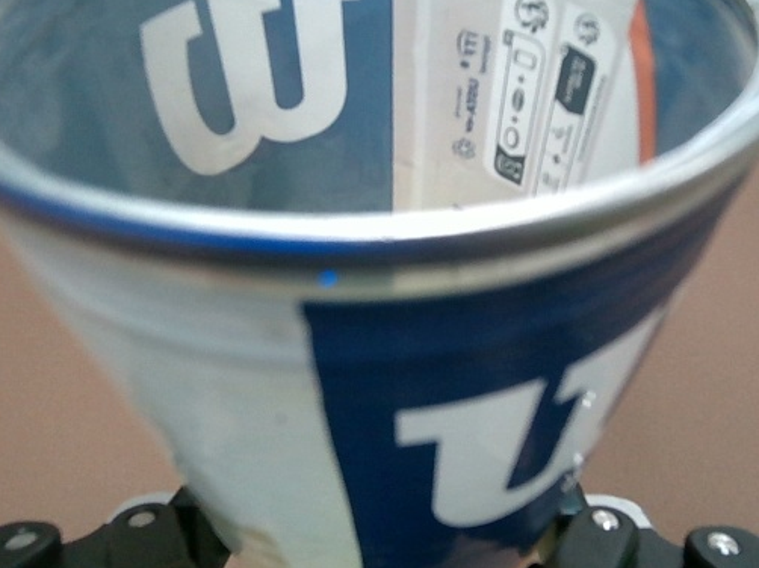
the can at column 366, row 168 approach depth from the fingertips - 0.011 meters
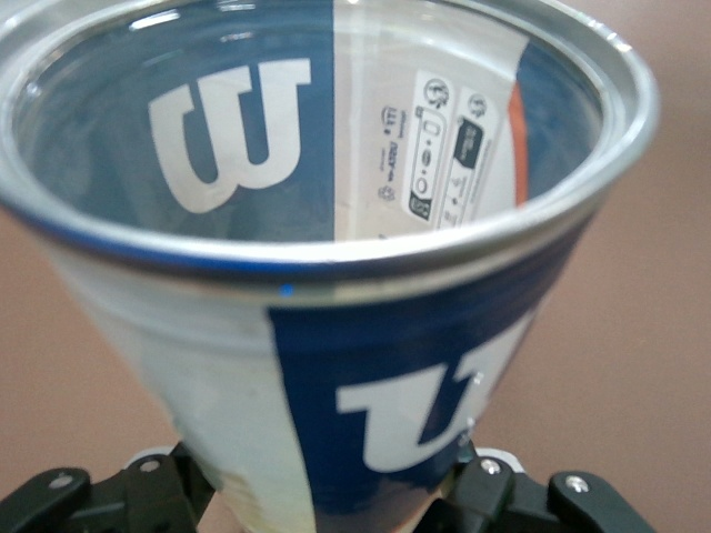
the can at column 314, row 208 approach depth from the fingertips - 0.016 meters
